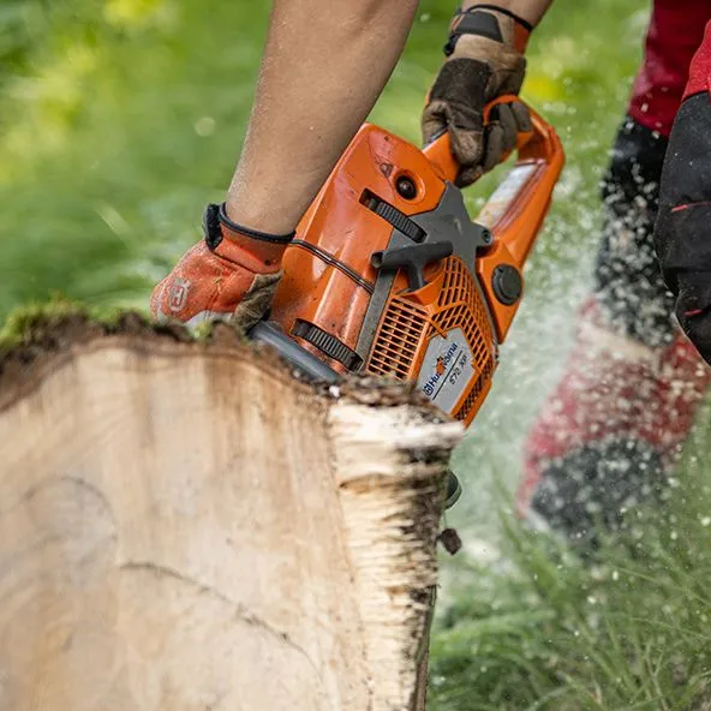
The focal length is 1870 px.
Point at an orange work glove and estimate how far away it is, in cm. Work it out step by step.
Location: (222, 275)
Edges: (155, 318), (292, 233)
Apparent size = sqrt((292 - 155)**2 + (318 - 233)**2) = 161 px
Real size ~ 15.6 cm
Distance = focal length * real size / apparent size = 1870 * 15.6 / 161 = 181.2 cm
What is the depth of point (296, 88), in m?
1.728
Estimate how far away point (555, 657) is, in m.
2.413
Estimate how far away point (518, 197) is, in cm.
232.1
